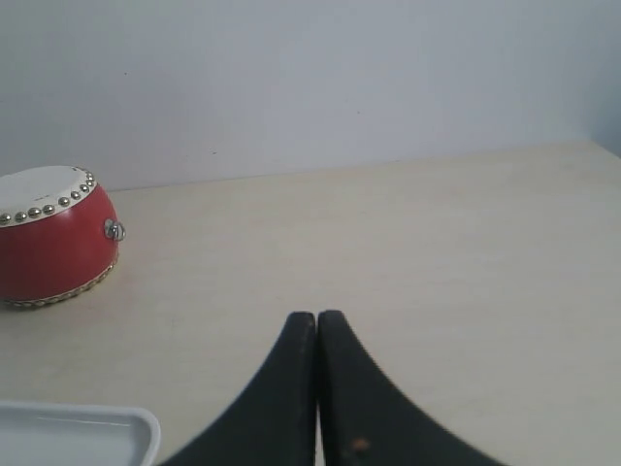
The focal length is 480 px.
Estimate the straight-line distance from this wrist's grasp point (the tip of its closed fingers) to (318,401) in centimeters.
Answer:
1.8

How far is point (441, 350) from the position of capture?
363 mm

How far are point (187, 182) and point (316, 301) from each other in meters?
0.326

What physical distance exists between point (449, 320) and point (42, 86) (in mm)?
538

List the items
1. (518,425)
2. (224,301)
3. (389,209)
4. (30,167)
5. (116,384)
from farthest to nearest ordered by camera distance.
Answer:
1. (30,167)
2. (389,209)
3. (224,301)
4. (116,384)
5. (518,425)

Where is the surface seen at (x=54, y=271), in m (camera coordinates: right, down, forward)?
(-0.238, 0.053, 0.454)

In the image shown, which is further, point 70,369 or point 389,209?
point 389,209

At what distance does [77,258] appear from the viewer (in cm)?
46.2

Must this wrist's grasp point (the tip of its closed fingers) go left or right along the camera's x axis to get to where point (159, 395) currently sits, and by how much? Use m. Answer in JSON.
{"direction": "left", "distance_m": 0.109}

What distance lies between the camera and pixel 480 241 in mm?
484

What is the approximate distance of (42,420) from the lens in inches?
13.25

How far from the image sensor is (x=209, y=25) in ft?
1.826

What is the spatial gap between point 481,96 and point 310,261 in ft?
1.090

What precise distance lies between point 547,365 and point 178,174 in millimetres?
501

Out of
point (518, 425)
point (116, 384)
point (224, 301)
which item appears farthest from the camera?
point (224, 301)

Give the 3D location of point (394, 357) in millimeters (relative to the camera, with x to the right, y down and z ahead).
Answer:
(65, 107, 362)

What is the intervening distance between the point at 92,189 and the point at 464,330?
1.223ft

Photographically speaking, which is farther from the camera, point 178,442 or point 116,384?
point 116,384

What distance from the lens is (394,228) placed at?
0.518 meters

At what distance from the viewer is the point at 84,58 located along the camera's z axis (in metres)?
0.571

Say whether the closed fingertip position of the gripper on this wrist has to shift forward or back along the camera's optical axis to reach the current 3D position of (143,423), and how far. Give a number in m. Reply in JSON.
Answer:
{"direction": "forward", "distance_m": 0.206}

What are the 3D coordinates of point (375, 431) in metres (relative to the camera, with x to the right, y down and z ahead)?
(0.009, 0.031, 0.068)

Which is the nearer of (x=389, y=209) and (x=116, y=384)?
(x=116, y=384)

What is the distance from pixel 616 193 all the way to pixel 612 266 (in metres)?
0.151

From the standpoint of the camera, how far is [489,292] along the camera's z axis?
41.6cm

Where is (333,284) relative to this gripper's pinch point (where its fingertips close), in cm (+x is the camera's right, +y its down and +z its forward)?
(2.2, 3.1, 32.3)

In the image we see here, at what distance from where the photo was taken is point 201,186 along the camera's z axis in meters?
0.656
